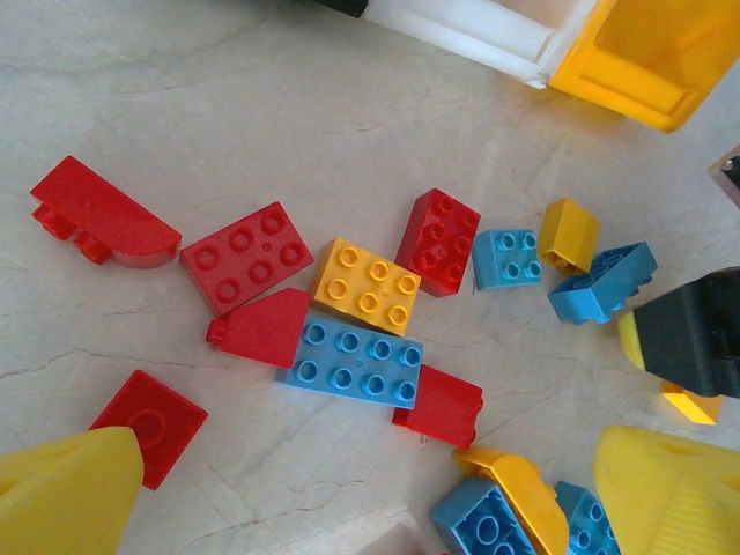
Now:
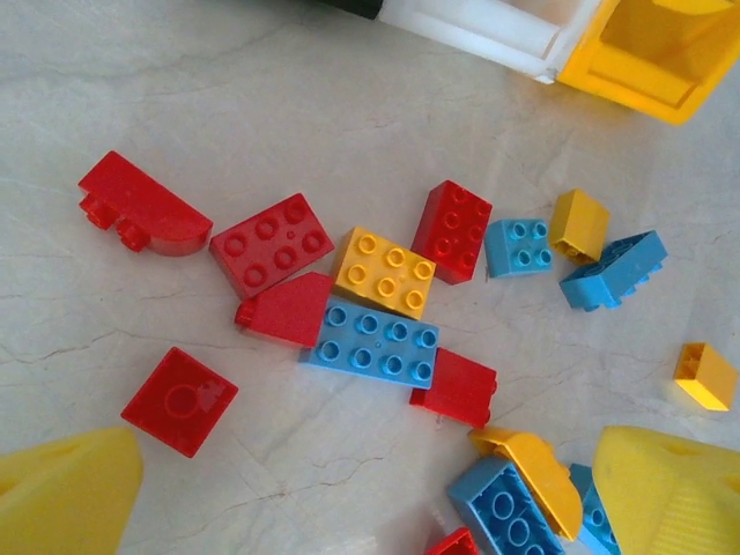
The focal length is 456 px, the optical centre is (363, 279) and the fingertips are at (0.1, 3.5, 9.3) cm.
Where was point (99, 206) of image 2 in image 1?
[54, 217]
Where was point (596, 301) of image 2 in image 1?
[585, 314]
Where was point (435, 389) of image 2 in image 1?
[418, 408]
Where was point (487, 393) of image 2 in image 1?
[472, 412]
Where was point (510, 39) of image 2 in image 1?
[502, 42]
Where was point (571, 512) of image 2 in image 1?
[557, 535]
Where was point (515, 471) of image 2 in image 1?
[500, 493]
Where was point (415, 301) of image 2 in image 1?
[399, 317]
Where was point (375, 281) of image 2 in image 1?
[356, 296]
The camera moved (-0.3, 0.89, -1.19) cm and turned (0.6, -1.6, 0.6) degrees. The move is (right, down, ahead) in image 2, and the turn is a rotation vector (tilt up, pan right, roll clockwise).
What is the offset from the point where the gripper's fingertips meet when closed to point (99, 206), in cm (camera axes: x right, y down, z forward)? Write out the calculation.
Match in image 1: (54, 217)
Lens distortion: small
With the camera's turn undone = (54, 217) rotated by (-0.6, 1.6, -0.6) degrees = (72, 226)
Disparity in x = 72 - 99 = -27 px
Pixels from centre = 72 - 363 = -291 px
Depth = (focal length * move right - pixels from centre * move ahead) / disparity = (456 * (-0.3) - (-291) * (-1.19)) / (-27) = (-136.8 - 346.29) / (-27) = -483.09 / (-27) = 17.9 cm
Right of the camera = (x - centre x) * depth / focal length = (99 - 363) * 17.9 / 456 = -10.4 cm
Down from the camera = (y - centre y) * depth / focal length = (206 - 279) * 17.9 / 456 = -2.9 cm
From the fingertips = (right, down, depth) - fingertips = (-10.4, -2.9, 17.9) - (0.1, 3.5, 9.3) = (-10.5, -6.4, 8.6) cm
Between the fingers? no
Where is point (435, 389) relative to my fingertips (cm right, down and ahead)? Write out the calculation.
Match in image 1: (418, 408)
Lens distortion: small
With the camera's turn undone = (418, 408) rotated by (-0.6, 1.6, -0.6) degrees = (433, 413)
Disparity in y = 413 - 389 = 24 px
Pixels from centre = 413 - 279 = 134 px
Depth = (focal length * move down - pixels from centre * move ahead) / disparity = (456 * 0.89 - 134 * (-1.19)) / 24 = (405.84 - (-159.46)) / 24 = 565.3 / 24 = 23.6 cm
Right of the camera = (x - centre x) * depth / focal length = (435 - 363) * 23.6 / 456 = 3.7 cm
Down from the camera = (y - centre y) * depth / focal length = (389 - 279) * 23.6 / 456 = 5.7 cm
From the fingertips = (right, down, depth) - fingertips = (3.7, 5.7, 23.6) - (0.1, 3.5, 9.3) = (3.6, 2.2, 14.3) cm
Between the fingers? no
